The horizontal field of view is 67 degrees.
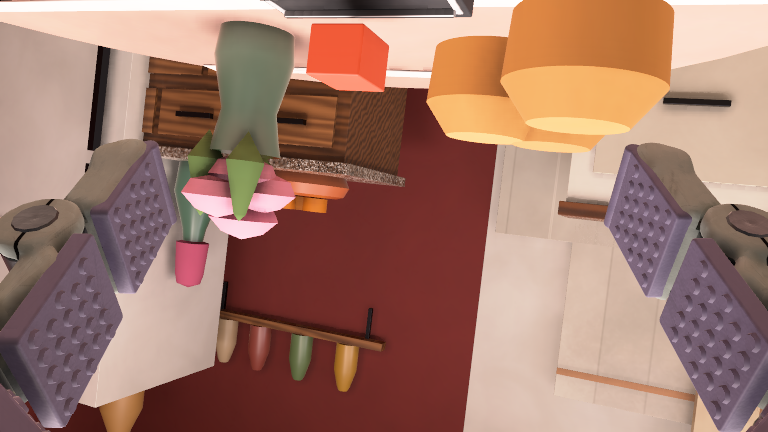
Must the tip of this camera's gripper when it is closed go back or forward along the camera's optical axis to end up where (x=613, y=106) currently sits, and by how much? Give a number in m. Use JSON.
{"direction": "forward", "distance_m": 0.124}

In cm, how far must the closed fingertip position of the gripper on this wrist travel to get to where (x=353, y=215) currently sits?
295.3

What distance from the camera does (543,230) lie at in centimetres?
268.4

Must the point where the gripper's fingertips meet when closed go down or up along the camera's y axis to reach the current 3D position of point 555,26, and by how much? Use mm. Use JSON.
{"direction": "up", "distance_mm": 76}

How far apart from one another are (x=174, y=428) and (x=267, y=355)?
79.9 centimetres

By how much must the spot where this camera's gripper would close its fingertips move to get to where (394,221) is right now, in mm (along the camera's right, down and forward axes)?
(52, 37, 2868)

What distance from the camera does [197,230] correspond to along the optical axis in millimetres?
2529

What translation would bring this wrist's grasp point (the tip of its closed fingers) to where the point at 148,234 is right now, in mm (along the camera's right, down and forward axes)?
(-53, 12, -12)

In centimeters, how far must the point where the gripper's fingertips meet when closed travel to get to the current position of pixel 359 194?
294.4

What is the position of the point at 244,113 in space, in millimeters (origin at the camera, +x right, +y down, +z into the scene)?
(-186, -137, 778)

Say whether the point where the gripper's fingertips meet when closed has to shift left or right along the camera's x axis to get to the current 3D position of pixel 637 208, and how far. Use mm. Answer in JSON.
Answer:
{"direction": "right", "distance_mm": 53}

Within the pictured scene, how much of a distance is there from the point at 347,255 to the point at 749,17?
2626 millimetres

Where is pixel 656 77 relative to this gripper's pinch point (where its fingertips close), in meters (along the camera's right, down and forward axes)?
(0.119, -0.053, 0.119)

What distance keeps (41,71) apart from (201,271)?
1.059m

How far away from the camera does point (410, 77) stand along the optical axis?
98.4 cm

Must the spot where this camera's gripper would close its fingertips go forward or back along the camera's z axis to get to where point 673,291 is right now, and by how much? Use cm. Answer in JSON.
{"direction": "back", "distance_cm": 2.7}

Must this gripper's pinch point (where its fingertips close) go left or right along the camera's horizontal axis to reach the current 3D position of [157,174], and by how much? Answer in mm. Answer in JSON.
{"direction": "left", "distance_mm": 53}

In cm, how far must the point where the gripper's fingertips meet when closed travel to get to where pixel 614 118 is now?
16.9

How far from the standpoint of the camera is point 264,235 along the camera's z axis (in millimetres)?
3276

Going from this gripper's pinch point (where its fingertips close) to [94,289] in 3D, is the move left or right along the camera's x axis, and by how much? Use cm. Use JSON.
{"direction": "left", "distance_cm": 5.4}
